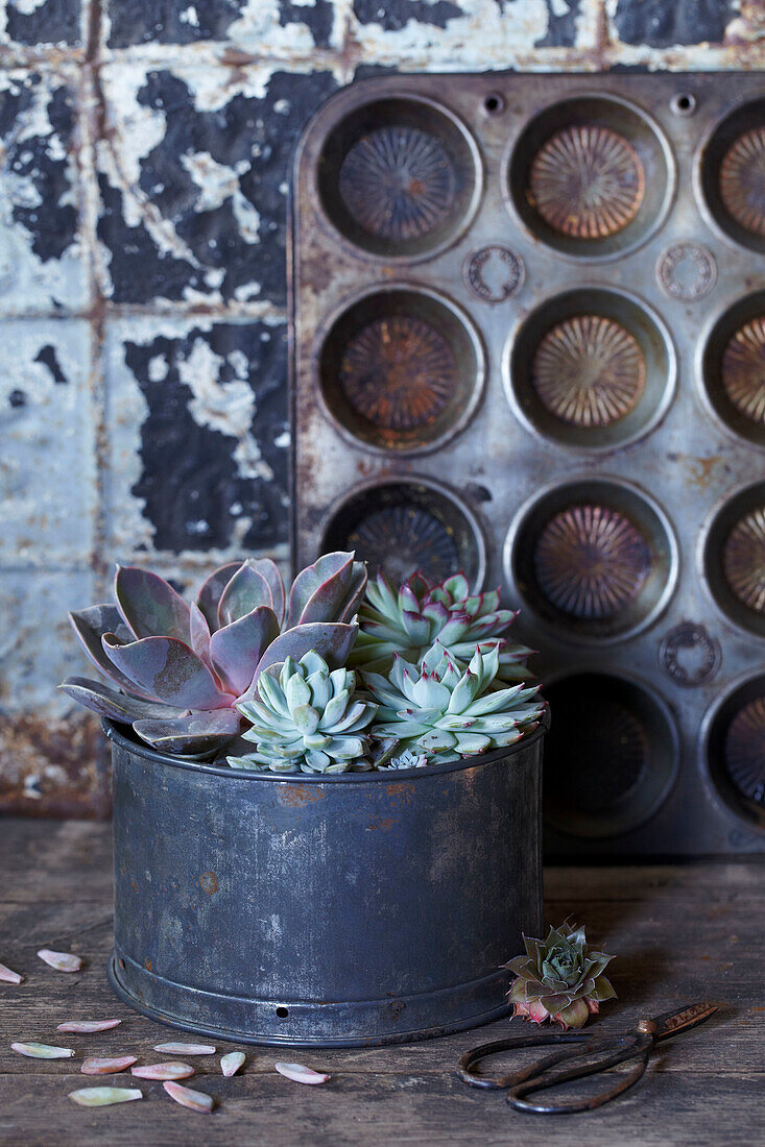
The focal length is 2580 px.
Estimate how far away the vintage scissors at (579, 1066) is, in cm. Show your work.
Edge pixels: (460, 1058), (716, 1011)
Actual size across the line of sight ~ 9.6 cm
Size in pixels = sqrt((716 - 460)**2 + (1058 - 1011)**2) = 260 px
Distance = focal length * actual size / size in pixels = 2580 * 9.6 / 260 = 95.3 cm
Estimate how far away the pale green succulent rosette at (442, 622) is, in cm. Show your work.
Edge pixels: (355, 645), (534, 652)
Actual size across the line of sight ~ 6.9 cm
Size in pixels = sqrt((534 - 355)**2 + (652 - 645)**2) = 179 px
Distance = focal length * actual size / size in pixels = 2580 * 6.9 / 179 = 99.5 cm
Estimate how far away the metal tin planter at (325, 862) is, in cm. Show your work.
Edge pixels: (114, 882), (542, 882)
Actual size across the line of sight ~ 15.8 cm
Size in pixels = 542 - 114 = 428 px
Distance = focal length * actual size / size in pixels = 2580 * 15.8 / 428 = 95.2 cm
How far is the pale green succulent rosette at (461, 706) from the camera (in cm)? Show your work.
Edge pixels: (375, 712), (544, 711)
Actual size across the line of sight ~ 6.3 cm
Size in pixels = sqrt((544 - 375)**2 + (712 - 711)**2) = 169 px
Distance = focal length * actual size / size in pixels = 2580 * 6.3 / 169 = 96.2 cm
